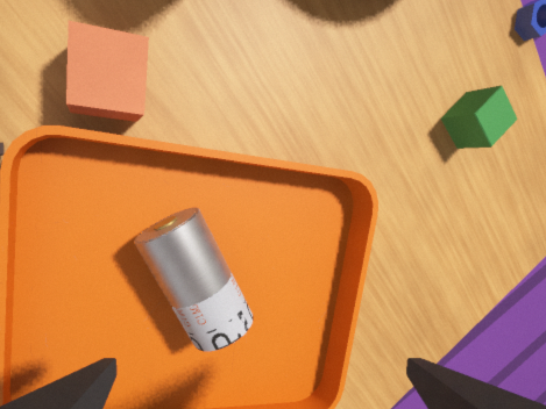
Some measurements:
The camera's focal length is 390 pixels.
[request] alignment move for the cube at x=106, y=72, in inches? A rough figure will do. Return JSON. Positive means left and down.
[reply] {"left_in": 2, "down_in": -4}
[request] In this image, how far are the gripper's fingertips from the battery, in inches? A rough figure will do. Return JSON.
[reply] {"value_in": 2}
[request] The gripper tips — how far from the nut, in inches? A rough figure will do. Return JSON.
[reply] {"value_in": 10}
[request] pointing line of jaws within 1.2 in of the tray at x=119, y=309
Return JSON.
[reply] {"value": false}
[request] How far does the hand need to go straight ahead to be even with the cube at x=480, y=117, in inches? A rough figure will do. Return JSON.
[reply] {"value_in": 4}
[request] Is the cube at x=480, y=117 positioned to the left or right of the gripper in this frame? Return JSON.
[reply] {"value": "right"}
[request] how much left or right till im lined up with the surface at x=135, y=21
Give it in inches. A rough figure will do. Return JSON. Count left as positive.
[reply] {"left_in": 2}
